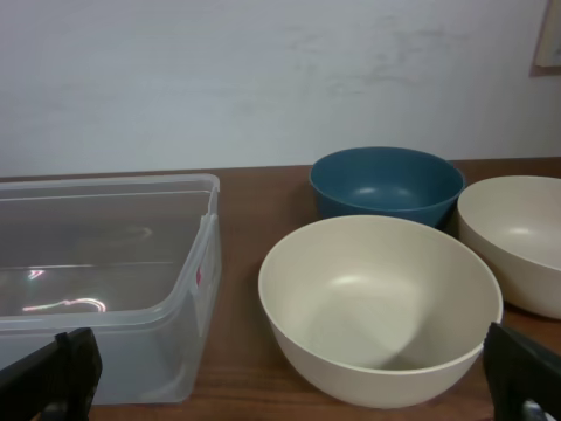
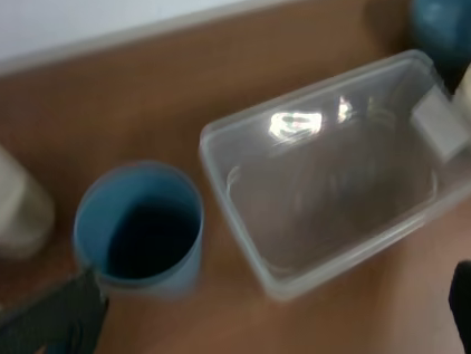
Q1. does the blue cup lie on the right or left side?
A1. left

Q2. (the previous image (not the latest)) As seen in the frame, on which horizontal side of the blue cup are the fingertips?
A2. left

